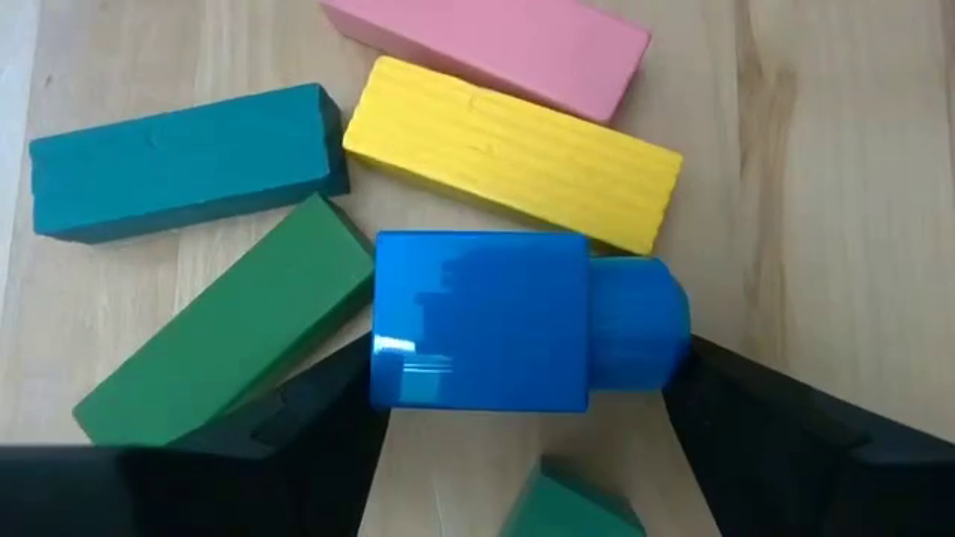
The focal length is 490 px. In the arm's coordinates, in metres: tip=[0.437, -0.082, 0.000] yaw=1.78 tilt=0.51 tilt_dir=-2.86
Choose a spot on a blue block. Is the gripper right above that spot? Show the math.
Blue block: pixel (482, 311)
Going straight down, the gripper lands at: (526, 357)
Gap right in the picture ≈ -0.009 m
Gap up in the picture ≈ 0.008 m
Picture right, in the arm's axes = (cos(yaw), sin(yaw)) = (cos(1.78), sin(1.78)) = (-0.208, 0.978)
Picture up, in the arm's axes = (-sin(yaw), cos(yaw)) = (-0.978, -0.208)
Move = gap right × picture right + gap up × picture up = -0.009 × (-0.208, 0.978) + 0.008 × (-0.978, -0.208) = (-0.006, -0.010) m
Goal = tip + move = (0.437, -0.082) + (-0.006, -0.010) = (0.431, -0.092) m
Distance to move = √((-0.006)² + (-0.010)²) = 0.012 m
Lined up (within 0.02 m)? 0.012 < 0.02, so yes
